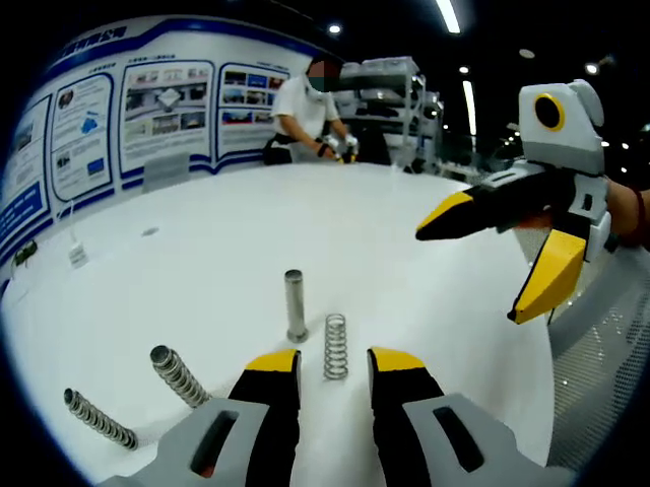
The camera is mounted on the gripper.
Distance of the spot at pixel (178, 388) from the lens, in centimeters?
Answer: 7.1
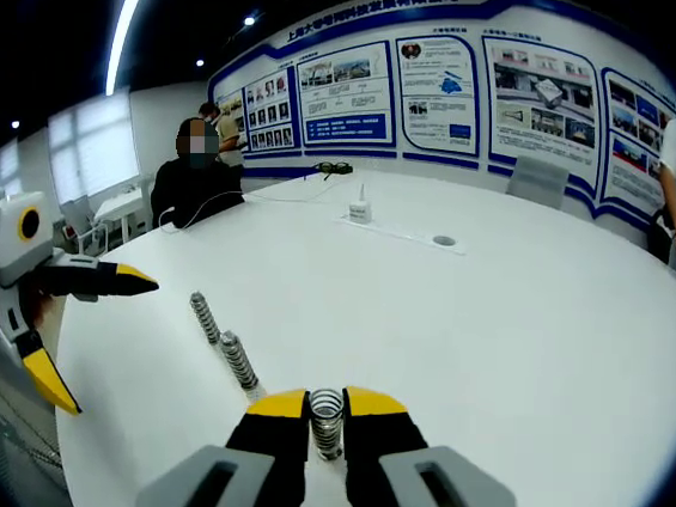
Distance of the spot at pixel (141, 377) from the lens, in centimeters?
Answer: 17.0
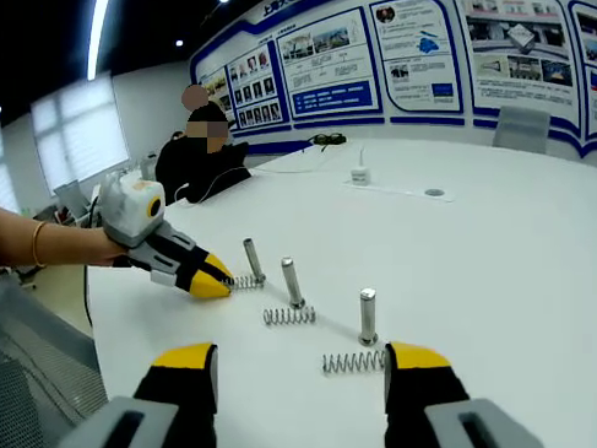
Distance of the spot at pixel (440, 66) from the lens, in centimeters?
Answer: 154.9
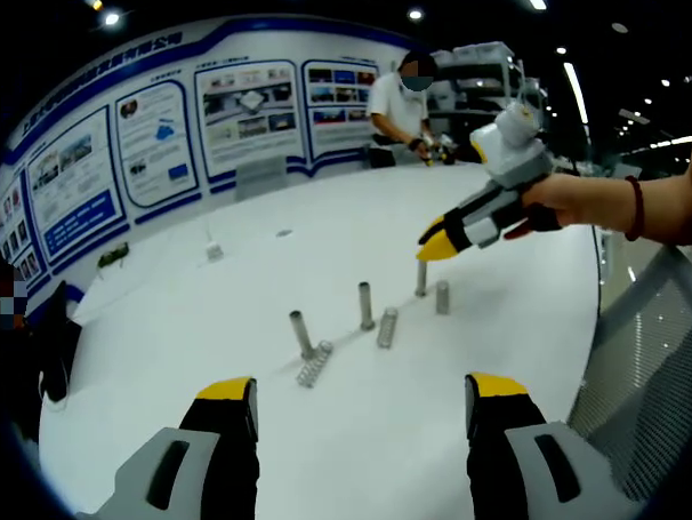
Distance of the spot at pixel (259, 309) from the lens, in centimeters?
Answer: 31.7
